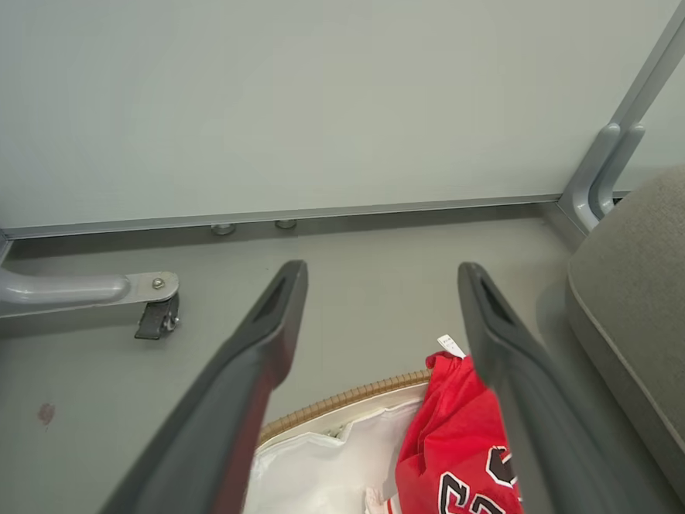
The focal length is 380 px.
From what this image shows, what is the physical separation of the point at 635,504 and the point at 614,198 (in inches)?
36.34

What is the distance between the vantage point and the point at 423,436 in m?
0.342

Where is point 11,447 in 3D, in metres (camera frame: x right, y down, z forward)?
(-0.361, 0.209, 0.422)

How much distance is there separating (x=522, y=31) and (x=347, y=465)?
558 millimetres

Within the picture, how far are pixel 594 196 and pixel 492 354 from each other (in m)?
0.808

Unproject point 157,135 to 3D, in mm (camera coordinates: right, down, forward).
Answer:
(-223, -147, 472)

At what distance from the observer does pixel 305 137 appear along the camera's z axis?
0.516 m

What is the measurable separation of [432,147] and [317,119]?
7.33 inches

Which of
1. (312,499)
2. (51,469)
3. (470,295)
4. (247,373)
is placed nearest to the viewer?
(247,373)

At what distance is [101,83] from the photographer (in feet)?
1.363

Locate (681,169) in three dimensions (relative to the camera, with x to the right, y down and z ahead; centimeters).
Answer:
(38.1, -9.8, 38.4)

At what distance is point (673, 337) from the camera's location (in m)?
0.366

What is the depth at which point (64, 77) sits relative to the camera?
40.4 centimetres

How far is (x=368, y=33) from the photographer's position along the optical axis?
0.433 m

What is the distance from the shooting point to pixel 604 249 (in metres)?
0.449

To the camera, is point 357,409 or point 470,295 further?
point 357,409

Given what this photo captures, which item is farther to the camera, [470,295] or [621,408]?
[621,408]

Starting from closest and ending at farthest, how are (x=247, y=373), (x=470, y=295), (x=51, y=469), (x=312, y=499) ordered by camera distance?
(x=247, y=373), (x=470, y=295), (x=312, y=499), (x=51, y=469)

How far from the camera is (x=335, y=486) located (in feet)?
1.198

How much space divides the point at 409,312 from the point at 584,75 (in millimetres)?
448

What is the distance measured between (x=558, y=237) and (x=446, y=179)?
305 mm

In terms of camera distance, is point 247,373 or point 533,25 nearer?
point 247,373

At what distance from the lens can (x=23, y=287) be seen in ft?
1.437
